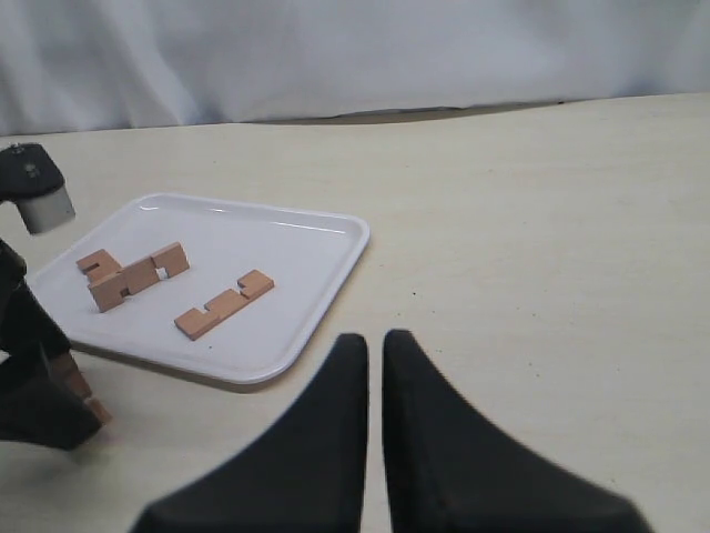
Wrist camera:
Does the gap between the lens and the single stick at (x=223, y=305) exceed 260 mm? Yes.
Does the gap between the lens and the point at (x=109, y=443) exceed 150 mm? Yes.
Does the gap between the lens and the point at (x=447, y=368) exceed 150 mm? Yes.
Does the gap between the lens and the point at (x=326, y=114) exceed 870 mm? No.
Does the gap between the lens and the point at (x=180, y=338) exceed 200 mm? Yes.
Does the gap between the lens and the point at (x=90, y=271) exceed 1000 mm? No.
